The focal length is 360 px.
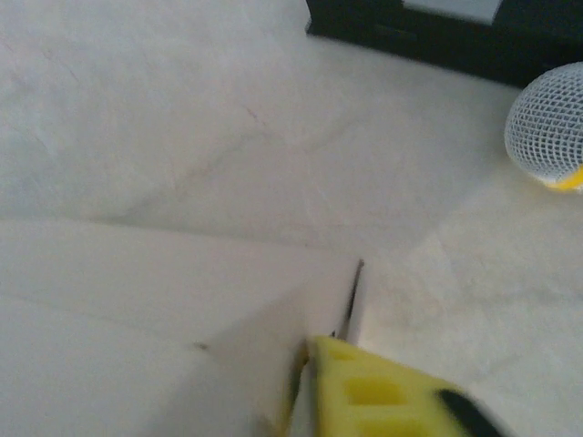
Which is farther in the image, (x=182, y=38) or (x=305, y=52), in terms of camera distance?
(x=182, y=38)

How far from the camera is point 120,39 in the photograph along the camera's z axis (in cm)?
26.0

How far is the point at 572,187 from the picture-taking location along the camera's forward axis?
14.4 centimetres

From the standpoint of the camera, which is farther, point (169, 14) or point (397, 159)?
point (169, 14)

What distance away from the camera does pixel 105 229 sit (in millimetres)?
230

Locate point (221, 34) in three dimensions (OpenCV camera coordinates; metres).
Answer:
(-0.044, -0.124, 0.237)

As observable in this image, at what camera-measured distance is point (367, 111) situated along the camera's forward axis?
0.20 metres

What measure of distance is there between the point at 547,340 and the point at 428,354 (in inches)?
2.02

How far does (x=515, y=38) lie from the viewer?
0.500 feet

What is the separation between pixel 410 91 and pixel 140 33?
195mm

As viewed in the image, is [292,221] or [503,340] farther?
[292,221]

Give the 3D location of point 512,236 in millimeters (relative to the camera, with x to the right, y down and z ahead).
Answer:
(108, 8, 170)

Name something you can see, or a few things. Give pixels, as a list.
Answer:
- mesh ball (549, 127)

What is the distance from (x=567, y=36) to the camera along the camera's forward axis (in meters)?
0.14

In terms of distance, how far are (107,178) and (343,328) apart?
18.0 cm

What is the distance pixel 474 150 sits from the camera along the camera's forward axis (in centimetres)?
18.2

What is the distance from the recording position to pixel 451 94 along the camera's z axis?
7.50 inches

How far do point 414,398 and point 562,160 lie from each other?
12.7cm
